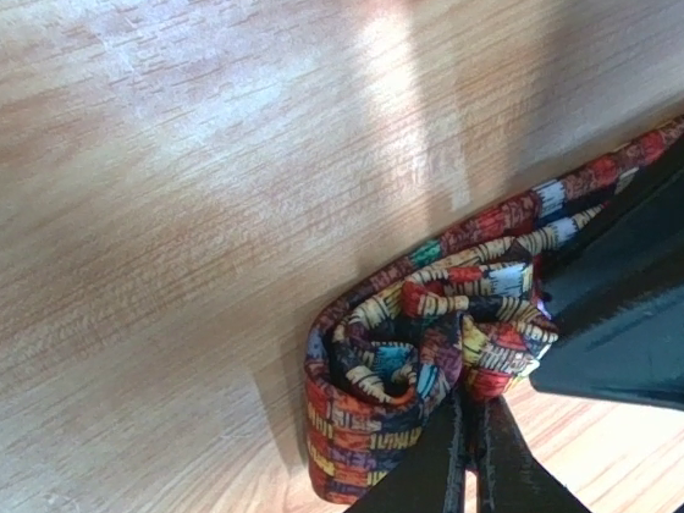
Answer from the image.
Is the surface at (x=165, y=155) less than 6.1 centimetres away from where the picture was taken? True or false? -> false
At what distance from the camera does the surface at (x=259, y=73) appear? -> approximately 10.8 centimetres
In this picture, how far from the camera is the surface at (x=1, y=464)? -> approximately 11.6 centimetres
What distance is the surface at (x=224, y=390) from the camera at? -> approximately 13.3 centimetres
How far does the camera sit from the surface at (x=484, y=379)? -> approximately 13.2 centimetres
